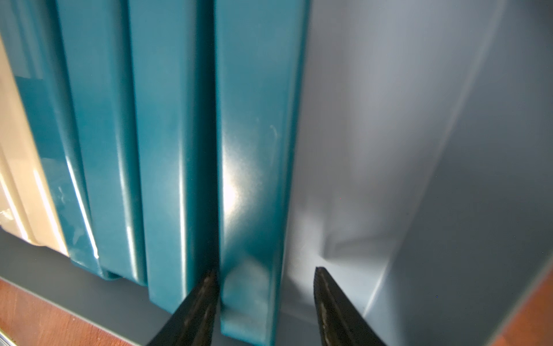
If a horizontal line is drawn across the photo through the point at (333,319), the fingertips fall above it.
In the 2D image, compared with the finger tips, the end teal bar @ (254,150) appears higher.
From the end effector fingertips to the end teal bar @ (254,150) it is 65 millimetres.
